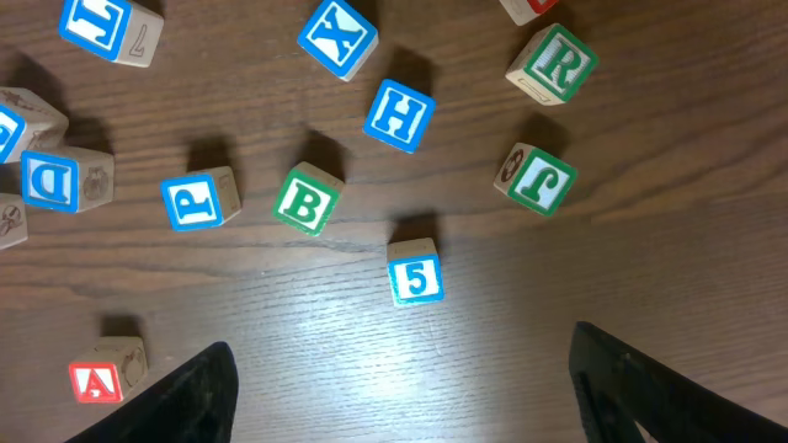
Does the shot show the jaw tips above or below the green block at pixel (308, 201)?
In the shot, the jaw tips are below the green block at pixel (308, 201).
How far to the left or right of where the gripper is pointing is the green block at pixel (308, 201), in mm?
46 mm to the left or so.
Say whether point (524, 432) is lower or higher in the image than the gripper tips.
Point (524, 432) is lower in the image.
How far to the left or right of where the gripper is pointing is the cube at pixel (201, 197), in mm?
105 mm to the left or so.
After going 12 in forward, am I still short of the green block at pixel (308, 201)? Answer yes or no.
No.
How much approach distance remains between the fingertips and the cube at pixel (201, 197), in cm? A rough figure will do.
13 cm in the pointing direction.
